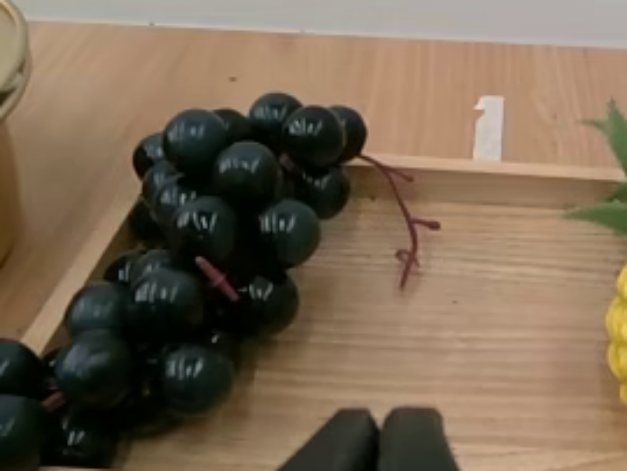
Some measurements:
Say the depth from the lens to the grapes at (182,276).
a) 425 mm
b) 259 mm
b
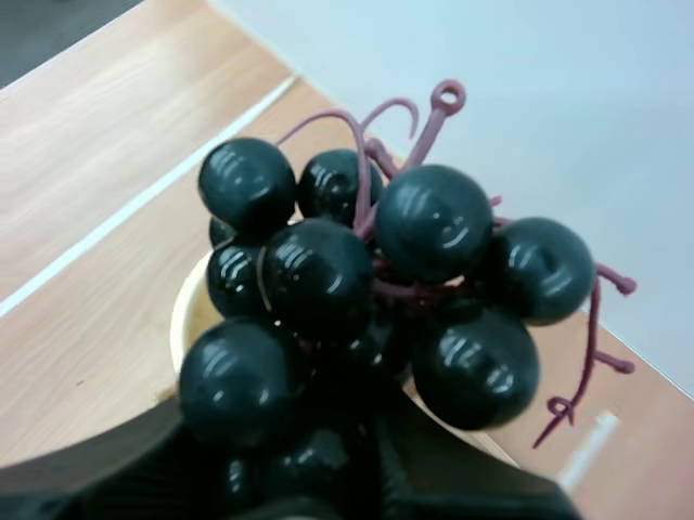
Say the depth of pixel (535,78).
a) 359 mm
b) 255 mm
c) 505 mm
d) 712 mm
b
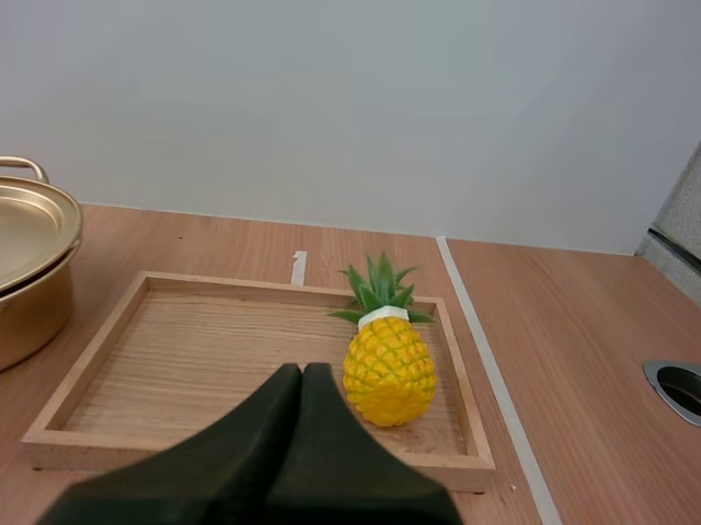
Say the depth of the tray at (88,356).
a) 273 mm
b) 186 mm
a
